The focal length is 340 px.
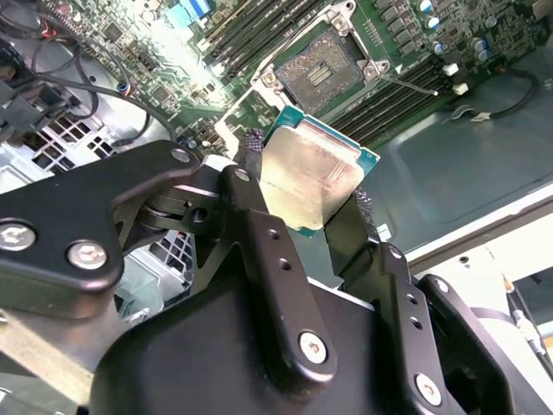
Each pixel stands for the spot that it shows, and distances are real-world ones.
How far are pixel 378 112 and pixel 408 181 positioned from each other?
7.3cm

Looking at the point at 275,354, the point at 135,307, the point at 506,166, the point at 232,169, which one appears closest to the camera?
the point at 275,354

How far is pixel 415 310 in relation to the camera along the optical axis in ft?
0.293

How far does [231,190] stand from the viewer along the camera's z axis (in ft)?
0.332

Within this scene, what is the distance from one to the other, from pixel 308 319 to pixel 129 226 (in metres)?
0.054

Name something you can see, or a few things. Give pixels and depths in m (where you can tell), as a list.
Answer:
- thin lever [406,83]
- cpu [309,175]: 0.141 m

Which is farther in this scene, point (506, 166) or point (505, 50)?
point (505, 50)

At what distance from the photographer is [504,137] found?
240 millimetres

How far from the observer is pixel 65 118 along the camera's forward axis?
31.3cm

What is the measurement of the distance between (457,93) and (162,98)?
254 millimetres

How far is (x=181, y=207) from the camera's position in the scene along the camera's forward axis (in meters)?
0.102

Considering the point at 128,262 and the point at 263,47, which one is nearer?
the point at 263,47

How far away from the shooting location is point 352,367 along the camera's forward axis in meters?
0.071

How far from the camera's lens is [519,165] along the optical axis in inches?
8.43

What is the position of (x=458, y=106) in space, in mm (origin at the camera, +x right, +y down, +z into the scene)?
(158, -85, 293)

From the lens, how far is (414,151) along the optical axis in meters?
0.293

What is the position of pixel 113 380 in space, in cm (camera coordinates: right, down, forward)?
(-2.4, 2.6, 5.1)

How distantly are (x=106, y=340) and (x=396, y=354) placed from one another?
0.191 ft
